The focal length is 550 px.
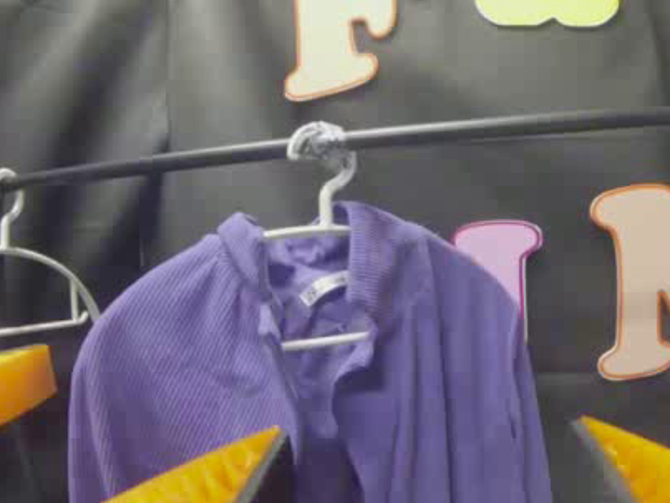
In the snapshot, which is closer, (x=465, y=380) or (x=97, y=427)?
(x=97, y=427)

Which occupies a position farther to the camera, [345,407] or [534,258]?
[534,258]

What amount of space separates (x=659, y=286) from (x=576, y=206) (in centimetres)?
17.1

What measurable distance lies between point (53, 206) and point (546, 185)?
719 mm

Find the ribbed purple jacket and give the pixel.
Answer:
(352, 432)

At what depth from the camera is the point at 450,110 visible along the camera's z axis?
73.7cm

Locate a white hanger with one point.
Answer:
[327,224]

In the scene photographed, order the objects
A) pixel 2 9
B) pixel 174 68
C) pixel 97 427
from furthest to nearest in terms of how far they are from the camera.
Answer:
pixel 174 68 > pixel 2 9 > pixel 97 427

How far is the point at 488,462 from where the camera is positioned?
0.447m

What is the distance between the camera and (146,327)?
0.324 metres

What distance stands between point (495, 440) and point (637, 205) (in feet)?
1.326

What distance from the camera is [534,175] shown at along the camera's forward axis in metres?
0.684

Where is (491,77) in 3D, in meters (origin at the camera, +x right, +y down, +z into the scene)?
(0.228, -0.294, 0.722)

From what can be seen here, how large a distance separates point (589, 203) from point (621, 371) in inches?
10.62

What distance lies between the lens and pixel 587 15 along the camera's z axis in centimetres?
68.0

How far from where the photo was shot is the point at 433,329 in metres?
0.419

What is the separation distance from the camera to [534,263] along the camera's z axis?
0.679 metres

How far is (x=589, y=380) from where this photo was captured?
2.143 ft

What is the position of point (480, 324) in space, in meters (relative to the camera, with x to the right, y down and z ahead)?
(0.128, 0.075, 0.456)
